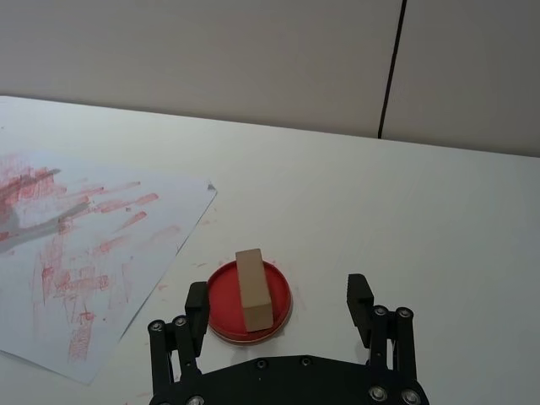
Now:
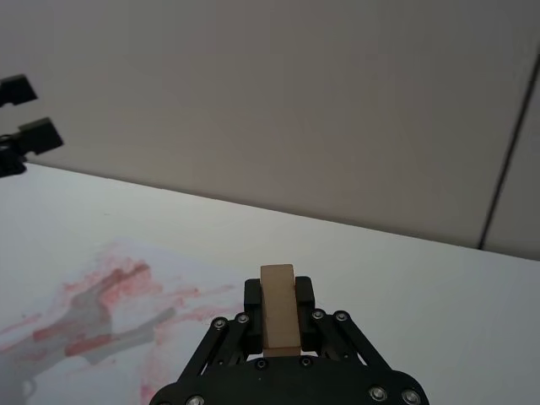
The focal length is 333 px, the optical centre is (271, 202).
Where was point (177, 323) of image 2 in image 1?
[81, 216]
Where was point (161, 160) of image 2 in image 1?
[63, 73]
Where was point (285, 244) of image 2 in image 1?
[196, 145]
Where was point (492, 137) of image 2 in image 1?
[380, 23]
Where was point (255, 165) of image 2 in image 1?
[163, 71]
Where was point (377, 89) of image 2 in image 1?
out of view
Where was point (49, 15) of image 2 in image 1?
out of view
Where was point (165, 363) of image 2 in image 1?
[68, 248]
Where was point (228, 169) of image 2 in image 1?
[136, 77]
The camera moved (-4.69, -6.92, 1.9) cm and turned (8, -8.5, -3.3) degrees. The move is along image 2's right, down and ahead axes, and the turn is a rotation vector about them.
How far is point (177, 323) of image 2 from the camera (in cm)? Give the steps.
Same point in image 1: (81, 216)
Lens distortion: small
Corrected for the turn = (81, 216) rotated by (-8, 8.5, 3.3) degrees = (138, 252)
Disparity in y = 252 − 323 = -71 px
Pixels from centre = 252 − 202 = 50 px
Depth = (focal length × move down − pixels from centre × move ahead) ÷ disparity = (333 × (-6.92) − 50 × 1.9) ÷ (-71) = (-2304.36 − 95) ÷ (-71) = -2399.36 ÷ (-71) = 33.8 cm
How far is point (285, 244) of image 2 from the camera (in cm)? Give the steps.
Same point in image 1: (196, 145)
Lens distortion: small
Corrected for the turn = (196, 145) rotated by (-8, 8.5, 3.3) degrees = (249, 190)
Disparity in y = 190 − 244 = -54 px
Pixels from centre = 190 − 202 = -12 px
Depth = (focal length × move down − pixels from centre × move ahead) ÷ disparity = (333 × (-6.92) − (-12) × 1.9) ÷ (-54) = (-2304.36 − (-22.8)) ÷ (-54) = -2281.56 ÷ (-54) = 42.3 cm
